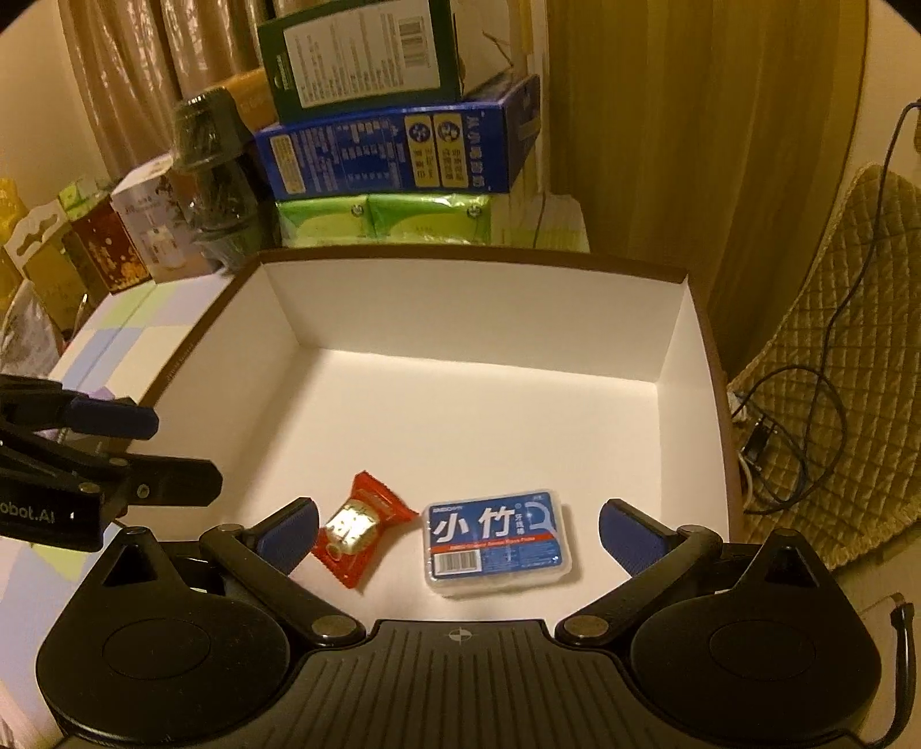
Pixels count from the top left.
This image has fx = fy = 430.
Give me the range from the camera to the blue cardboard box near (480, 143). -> 0.334 meters
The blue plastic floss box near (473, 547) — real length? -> 0.081 meters
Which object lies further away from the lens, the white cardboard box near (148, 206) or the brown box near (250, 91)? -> The white cardboard box
